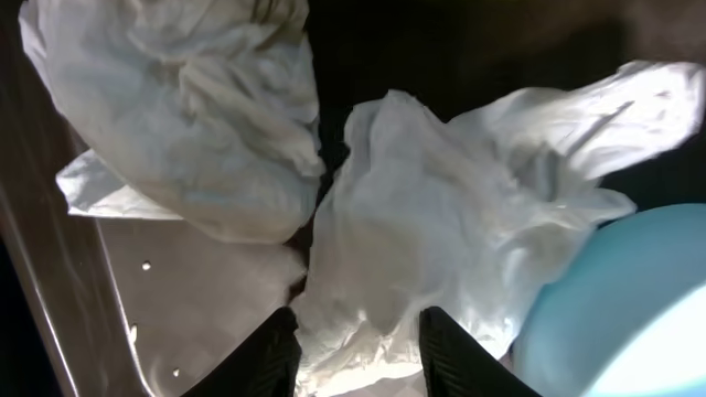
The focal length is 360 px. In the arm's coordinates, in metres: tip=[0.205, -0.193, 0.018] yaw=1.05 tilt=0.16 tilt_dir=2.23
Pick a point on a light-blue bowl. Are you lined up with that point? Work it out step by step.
Light-blue bowl: at (611, 342)
Spot straight below the gripper: (352, 325)
Error right in the image ~ 0.057 m
Error up in the image ~ 0.006 m (measured parallel to the ground, though from here the point appears below the landing spot)
Image right, in the arm's axes = (cos(yaw), sin(yaw)) = (cos(1.05), sin(1.05)) = (0.498, 0.867)
Image up, in the arm's axes = (-sin(yaw), cos(yaw)) = (-0.867, 0.498)
Move = error right * image right + error up * image up = 0.057 * (0.498, 0.867) + 0.006 * (-0.867, 0.498) = (0.023, 0.052) m
New position = tip + move = (0.205, -0.193) + (0.023, 0.052) = (0.228, -0.141) m
Length of the move = sqrt(0.023**2 + 0.052**2) = 0.057 m
Lined up (within 0.02 m)? 0.057 >= 0.02, so no
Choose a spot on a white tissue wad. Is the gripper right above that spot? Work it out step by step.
White tissue wad: at (178, 76)
Spot straight below the gripper: (352, 325)
Error right in the image ~ -0.033 m
Error up in the image ~ 0.062 m
Image right, in the arm's axes = (cos(yaw), sin(yaw)) = (cos(1.05), sin(1.05)) = (0.498, 0.867)
Image up, in the arm's axes = (-sin(yaw), cos(yaw)) = (-0.867, 0.498)
Move = error right * image right + error up * image up = -0.033 * (0.498, 0.867) + 0.062 * (-0.867, 0.498) = (-0.070, 0.002) m
New position = tip + move = (0.205, -0.193) + (-0.070, 0.002) = (0.135, -0.191) m
Length of the move = sqrt((-0.070)**2 + 0.002**2) = 0.070 m
Lined up (within 0.02 m)? 0.070 >= 0.02, so no
